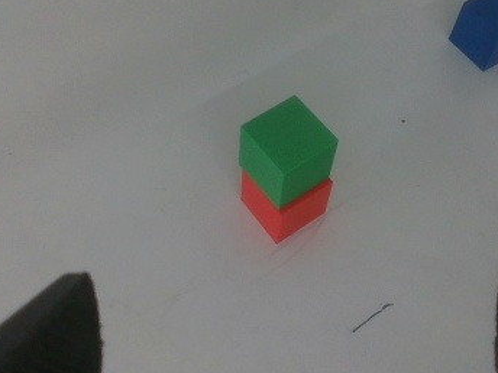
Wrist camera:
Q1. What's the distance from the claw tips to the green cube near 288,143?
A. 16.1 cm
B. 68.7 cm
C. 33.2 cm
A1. C

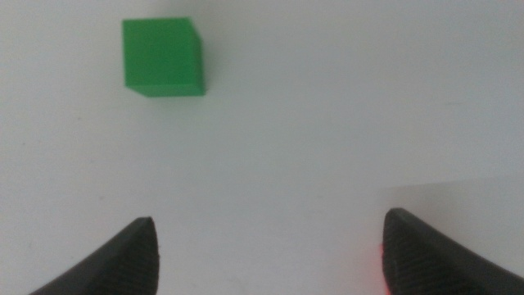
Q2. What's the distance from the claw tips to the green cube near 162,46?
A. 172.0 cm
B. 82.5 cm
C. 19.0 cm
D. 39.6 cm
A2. C

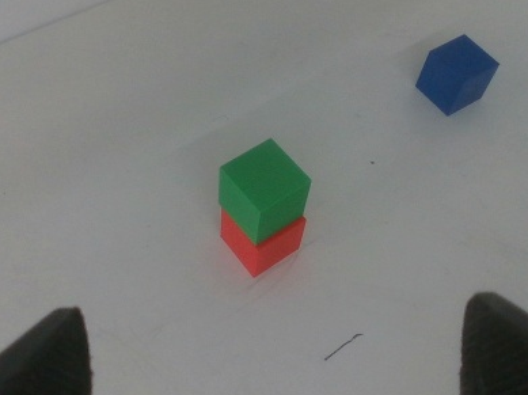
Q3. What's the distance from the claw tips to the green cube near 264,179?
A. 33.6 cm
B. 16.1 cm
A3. A

